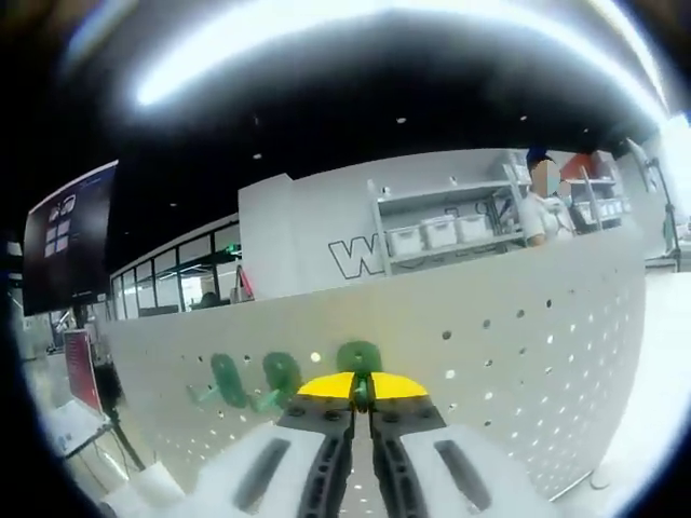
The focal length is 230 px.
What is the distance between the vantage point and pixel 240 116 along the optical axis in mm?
1618

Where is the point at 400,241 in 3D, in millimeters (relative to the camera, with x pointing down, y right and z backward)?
(-214, 368, -2004)

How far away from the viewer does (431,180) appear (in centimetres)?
262.2

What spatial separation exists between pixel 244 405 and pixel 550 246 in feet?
0.803

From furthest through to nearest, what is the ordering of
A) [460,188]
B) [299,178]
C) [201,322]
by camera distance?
[299,178] > [460,188] > [201,322]

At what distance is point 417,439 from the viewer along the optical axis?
0.061m

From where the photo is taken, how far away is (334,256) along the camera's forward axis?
8.698 ft

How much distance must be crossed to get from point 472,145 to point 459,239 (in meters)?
1.700

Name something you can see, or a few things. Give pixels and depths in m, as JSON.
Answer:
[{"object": "green hook", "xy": [358, 357], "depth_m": 0.123}, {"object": "white perforated metal mounting plate", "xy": [518, 345], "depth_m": 0.113}]

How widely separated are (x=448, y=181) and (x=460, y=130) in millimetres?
725

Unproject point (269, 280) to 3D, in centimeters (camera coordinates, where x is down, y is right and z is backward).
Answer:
(17.4, -105.1, -254.7)

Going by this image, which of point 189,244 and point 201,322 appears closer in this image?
point 201,322

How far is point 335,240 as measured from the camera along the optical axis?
2.668 meters

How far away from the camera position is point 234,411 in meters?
0.132

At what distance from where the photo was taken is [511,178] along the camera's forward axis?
6.214 feet

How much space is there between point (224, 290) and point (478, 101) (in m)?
4.508

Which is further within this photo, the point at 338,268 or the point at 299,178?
the point at 299,178

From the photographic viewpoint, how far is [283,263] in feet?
8.379
